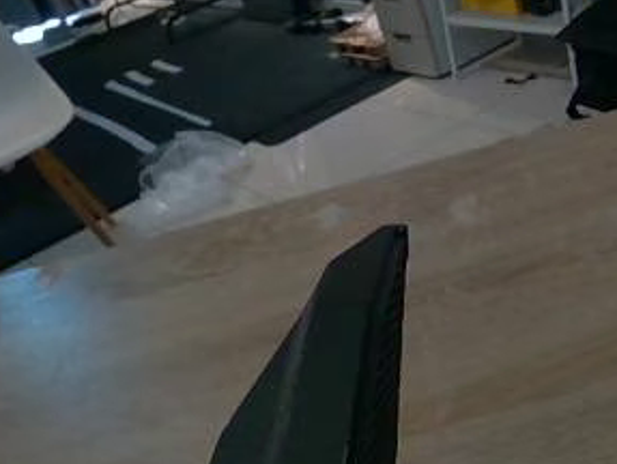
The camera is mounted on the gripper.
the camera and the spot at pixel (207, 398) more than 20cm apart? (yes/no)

yes

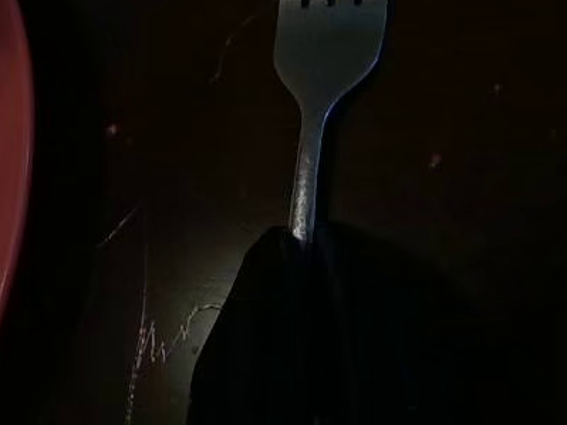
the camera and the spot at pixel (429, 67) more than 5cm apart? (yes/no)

yes

